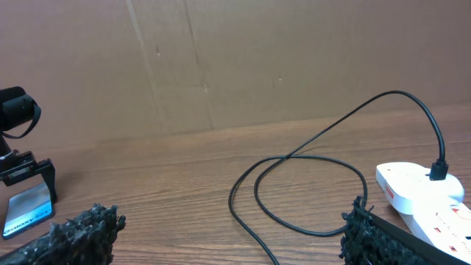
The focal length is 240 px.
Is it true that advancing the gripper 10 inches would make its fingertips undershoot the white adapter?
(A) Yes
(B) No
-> B
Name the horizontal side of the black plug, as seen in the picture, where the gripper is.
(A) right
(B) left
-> B
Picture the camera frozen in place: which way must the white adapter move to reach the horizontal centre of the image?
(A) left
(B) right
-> A
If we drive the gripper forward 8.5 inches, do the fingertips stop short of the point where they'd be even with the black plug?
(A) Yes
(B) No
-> B
